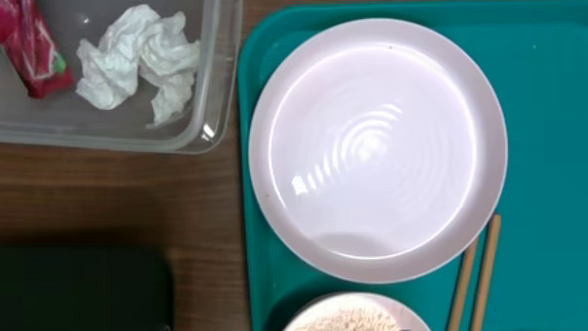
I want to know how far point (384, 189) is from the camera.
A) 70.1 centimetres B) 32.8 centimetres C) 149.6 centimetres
B
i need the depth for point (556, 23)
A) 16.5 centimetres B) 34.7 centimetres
B
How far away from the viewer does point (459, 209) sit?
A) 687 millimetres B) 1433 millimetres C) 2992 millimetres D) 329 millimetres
D
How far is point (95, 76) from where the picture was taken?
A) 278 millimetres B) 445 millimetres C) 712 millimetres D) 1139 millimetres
A
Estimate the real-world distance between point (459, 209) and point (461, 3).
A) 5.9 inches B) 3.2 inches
A
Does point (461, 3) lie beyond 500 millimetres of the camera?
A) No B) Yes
A
